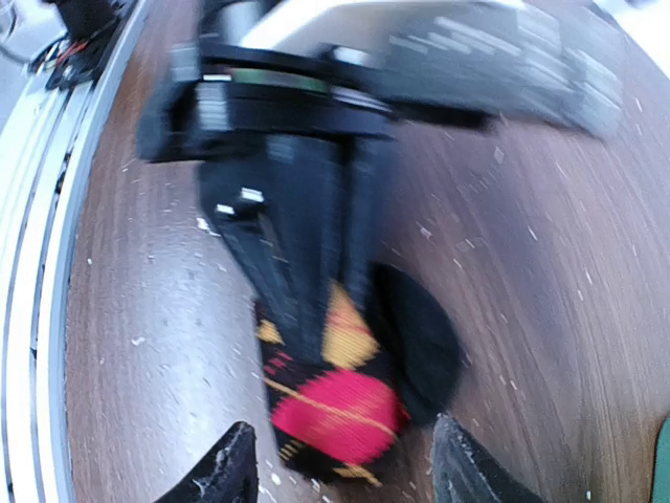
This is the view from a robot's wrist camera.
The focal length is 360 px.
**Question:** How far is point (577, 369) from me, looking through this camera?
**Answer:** 15.9 cm

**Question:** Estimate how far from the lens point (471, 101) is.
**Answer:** 5.9 cm

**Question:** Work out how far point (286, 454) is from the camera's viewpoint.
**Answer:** 11.7 cm

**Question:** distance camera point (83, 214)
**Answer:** 19.5 cm

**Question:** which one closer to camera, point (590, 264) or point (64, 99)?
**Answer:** point (590, 264)

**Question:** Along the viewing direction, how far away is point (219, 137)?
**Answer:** 8.6 cm

